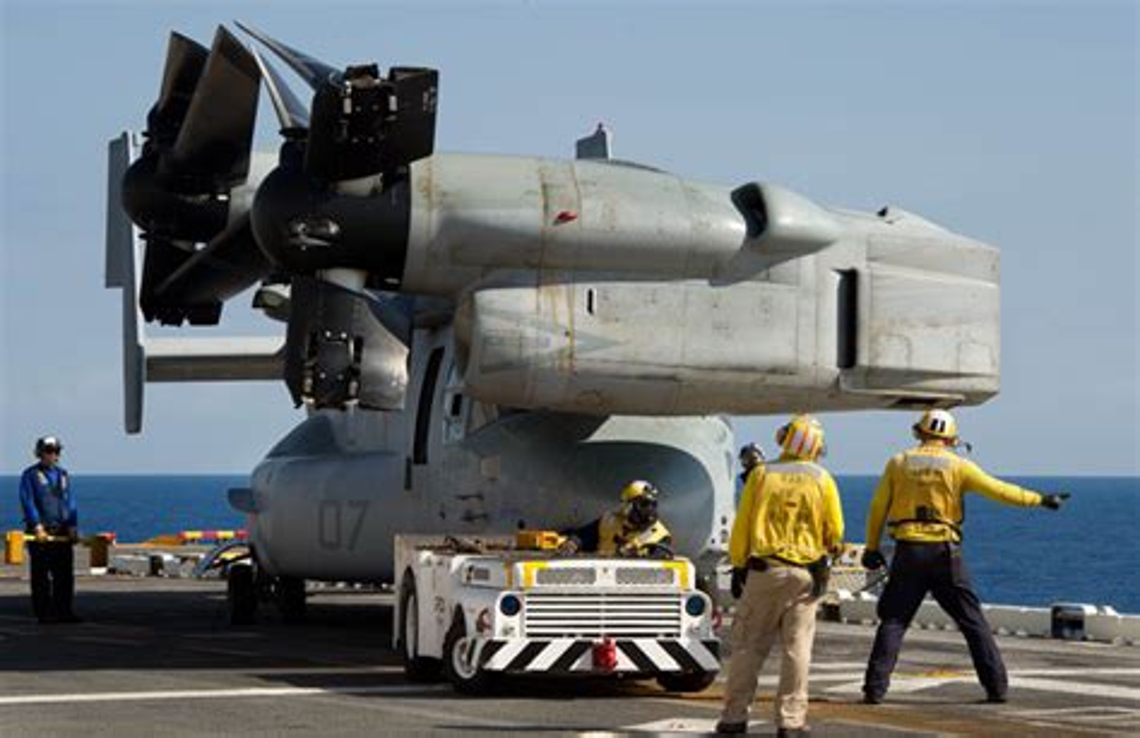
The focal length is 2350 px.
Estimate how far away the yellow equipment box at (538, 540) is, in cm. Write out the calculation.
Opposite edges: (515, 538), (566, 541)
Real size ≈ 39.1 cm
Apparent size = √((566 − 515)² + (541 − 538)²) = 51 px
Distance from the camera = focal length × real size ÷ apparent size = 2350 × 39.1 ÷ 51 = 1801.7 cm
